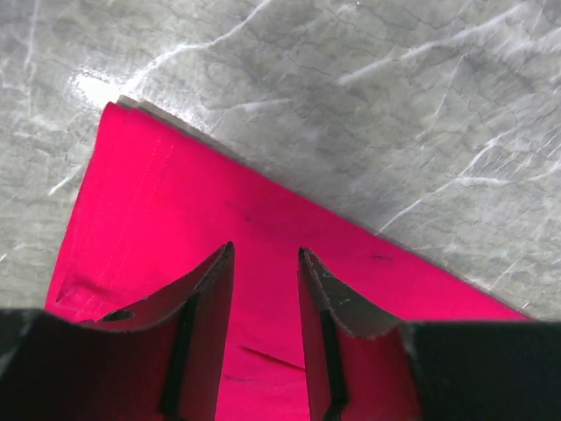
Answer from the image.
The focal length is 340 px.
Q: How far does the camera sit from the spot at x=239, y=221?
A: 18.0 centimetres
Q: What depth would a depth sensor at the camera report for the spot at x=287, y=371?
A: 23.8 centimetres
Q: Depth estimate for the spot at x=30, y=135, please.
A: 15.5 centimetres
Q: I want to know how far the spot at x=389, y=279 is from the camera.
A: 20.7 centimetres
